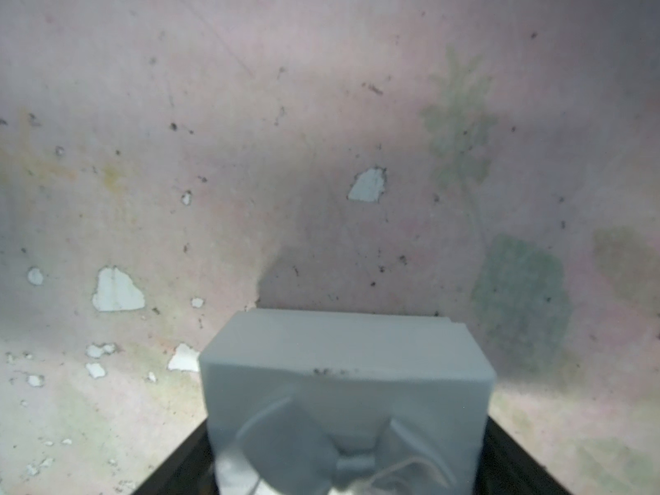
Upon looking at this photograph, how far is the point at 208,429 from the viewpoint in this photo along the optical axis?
0.07 meters

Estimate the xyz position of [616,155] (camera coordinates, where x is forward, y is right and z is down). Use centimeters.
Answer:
(8.1, 8.6, -2.6)

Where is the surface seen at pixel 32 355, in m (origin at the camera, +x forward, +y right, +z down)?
(0.121, -0.126, 0.043)

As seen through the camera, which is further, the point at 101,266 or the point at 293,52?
the point at 101,266

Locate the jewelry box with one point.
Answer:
[342, 385]

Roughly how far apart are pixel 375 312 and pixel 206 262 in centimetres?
6.3

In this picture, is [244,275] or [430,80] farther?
[244,275]

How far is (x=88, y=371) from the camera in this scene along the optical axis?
120 millimetres

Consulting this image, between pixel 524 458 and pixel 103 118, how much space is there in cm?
15.1

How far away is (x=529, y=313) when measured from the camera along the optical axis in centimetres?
9.5

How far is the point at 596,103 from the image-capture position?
7.9 centimetres

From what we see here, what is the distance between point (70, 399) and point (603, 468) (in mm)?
228

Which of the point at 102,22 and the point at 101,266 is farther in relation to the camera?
the point at 101,266

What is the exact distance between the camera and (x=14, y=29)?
0.293 ft

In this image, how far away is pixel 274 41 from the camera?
83mm

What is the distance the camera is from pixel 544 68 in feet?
0.26

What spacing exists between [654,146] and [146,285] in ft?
0.56

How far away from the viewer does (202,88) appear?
88mm
